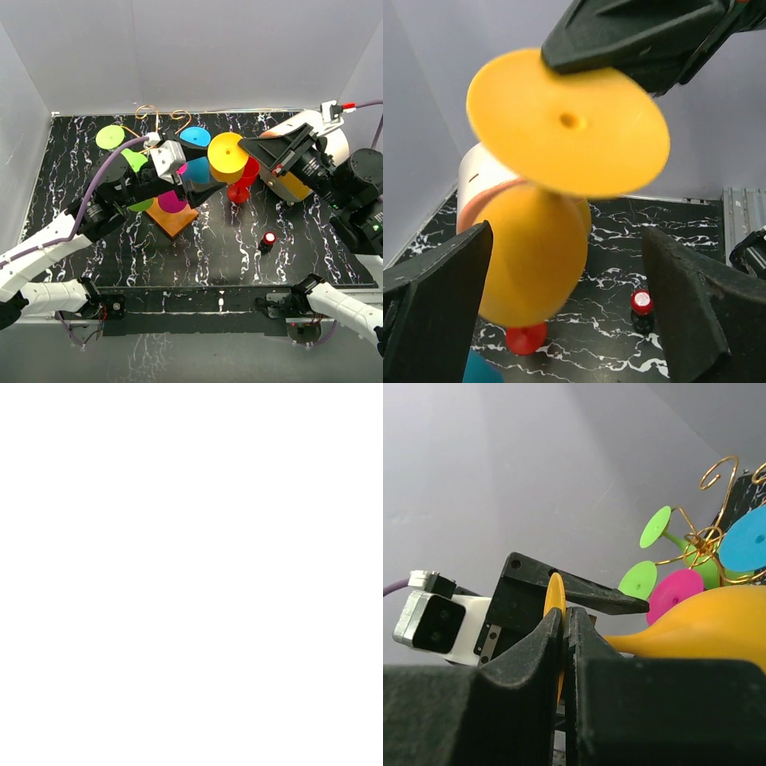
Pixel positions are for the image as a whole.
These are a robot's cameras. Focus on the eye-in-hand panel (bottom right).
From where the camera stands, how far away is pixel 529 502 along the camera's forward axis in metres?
0.81

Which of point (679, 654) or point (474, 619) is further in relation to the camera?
point (474, 619)

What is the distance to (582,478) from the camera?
0.83 m

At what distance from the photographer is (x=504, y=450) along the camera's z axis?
771mm

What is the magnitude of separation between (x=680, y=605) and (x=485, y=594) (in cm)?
68.5

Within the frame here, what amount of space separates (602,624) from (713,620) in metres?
0.75

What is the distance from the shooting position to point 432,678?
33 mm

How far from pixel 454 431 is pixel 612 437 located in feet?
1.30

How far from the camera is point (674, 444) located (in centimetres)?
89.1

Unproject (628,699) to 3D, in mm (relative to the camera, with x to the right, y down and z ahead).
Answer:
(6, 13, 32)

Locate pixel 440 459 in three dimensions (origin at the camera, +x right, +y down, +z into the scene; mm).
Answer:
(-311, -269, 736)

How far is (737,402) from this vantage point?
0.74 m

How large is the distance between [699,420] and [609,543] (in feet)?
1.38

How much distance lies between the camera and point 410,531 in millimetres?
743

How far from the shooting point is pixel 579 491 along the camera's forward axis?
83.7 centimetres

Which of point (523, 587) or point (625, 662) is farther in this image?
point (523, 587)

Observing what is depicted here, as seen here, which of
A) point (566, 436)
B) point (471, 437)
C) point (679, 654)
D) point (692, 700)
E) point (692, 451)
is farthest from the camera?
point (692, 451)
